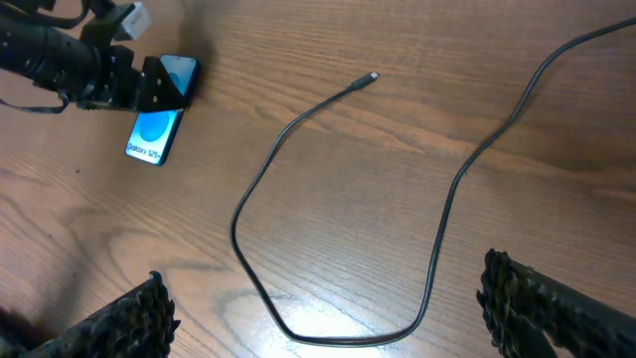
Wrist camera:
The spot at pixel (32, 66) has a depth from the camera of 29.2 cm.
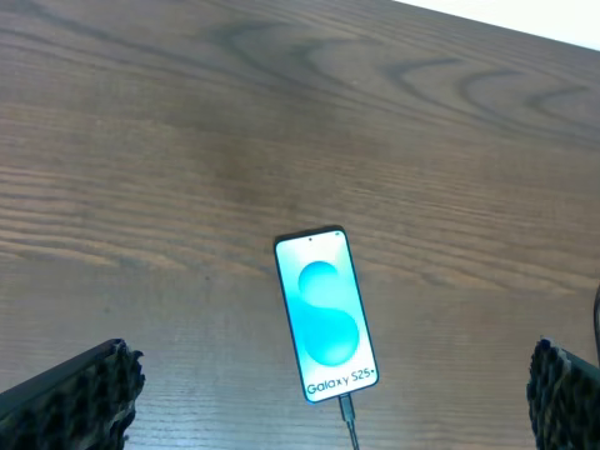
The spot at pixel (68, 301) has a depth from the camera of 37.1 cm.
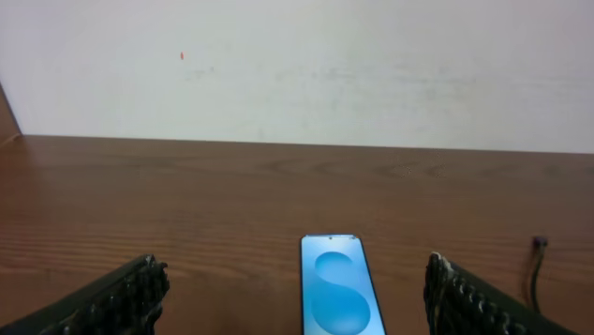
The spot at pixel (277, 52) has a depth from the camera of 55.2 cm.
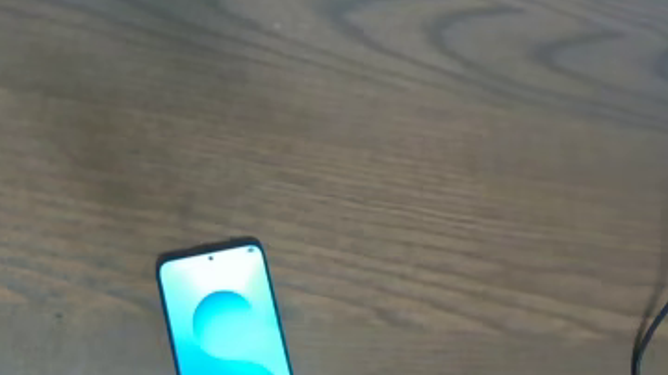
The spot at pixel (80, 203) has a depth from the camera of 38.3 cm.
